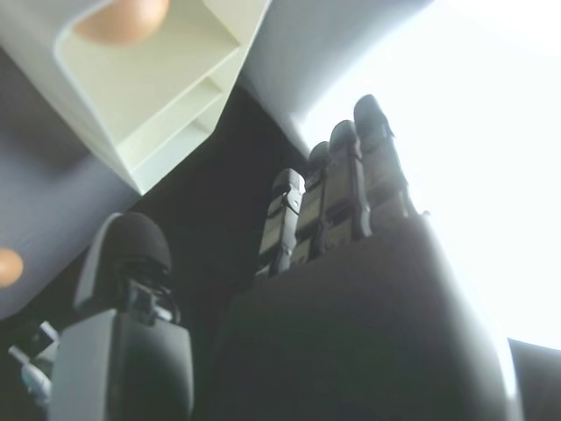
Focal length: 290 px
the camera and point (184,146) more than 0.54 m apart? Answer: No.
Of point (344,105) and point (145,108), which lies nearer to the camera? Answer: Point (145,108).
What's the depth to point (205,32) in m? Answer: 0.240 m.
